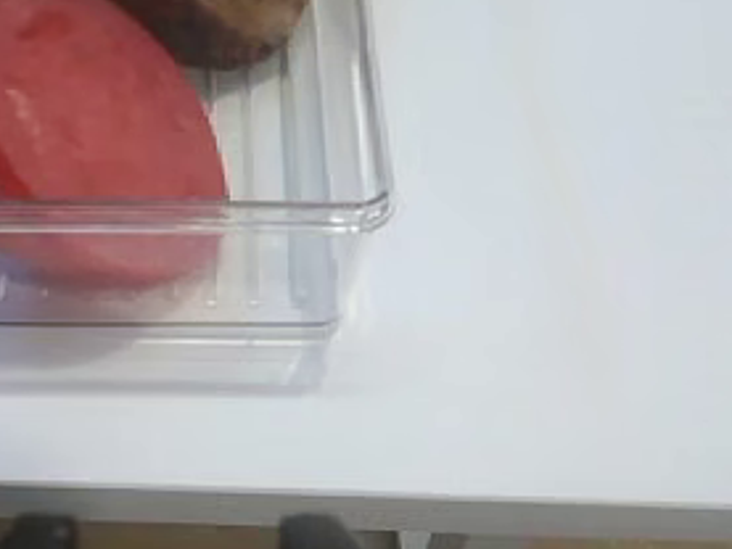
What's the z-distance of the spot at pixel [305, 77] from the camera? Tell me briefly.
15.1 in from the camera.

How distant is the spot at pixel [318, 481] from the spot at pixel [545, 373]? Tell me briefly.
Around 2.6 in.

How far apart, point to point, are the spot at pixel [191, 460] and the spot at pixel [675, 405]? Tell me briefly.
Around 4.7 in.

